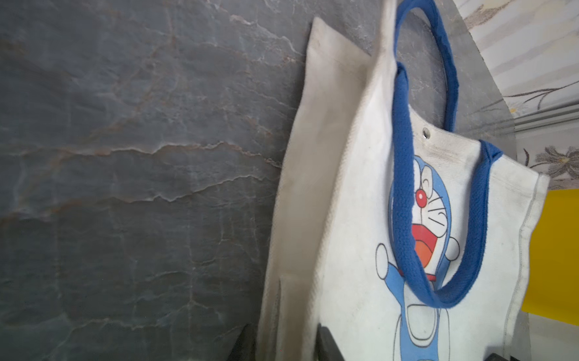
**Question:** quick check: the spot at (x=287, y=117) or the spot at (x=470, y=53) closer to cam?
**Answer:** The spot at (x=287, y=117)

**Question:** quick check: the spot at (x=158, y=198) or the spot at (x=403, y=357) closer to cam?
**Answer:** The spot at (x=158, y=198)

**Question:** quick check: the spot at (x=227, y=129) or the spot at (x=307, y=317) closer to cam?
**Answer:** The spot at (x=307, y=317)

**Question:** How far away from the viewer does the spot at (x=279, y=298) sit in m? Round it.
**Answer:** About 0.10 m

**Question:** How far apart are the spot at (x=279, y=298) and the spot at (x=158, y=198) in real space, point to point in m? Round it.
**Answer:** About 0.07 m

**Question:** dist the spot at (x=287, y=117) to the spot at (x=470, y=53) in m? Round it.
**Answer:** About 0.46 m

